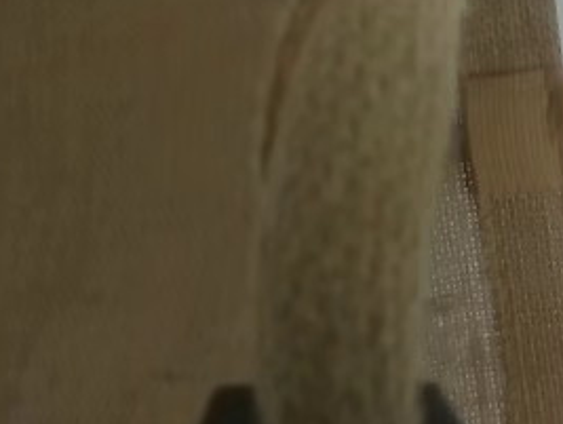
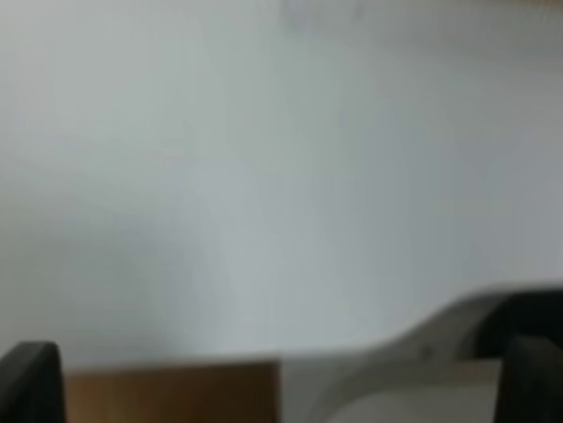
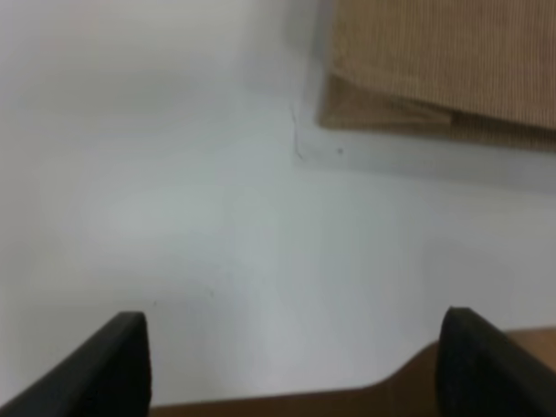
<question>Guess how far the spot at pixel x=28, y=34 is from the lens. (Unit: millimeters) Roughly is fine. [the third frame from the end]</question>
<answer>405 mm.</answer>
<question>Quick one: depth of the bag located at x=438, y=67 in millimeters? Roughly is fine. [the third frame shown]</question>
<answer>321 mm.</answer>
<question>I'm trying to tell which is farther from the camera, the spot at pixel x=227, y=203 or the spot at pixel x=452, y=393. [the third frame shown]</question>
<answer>The spot at pixel x=227, y=203.</answer>
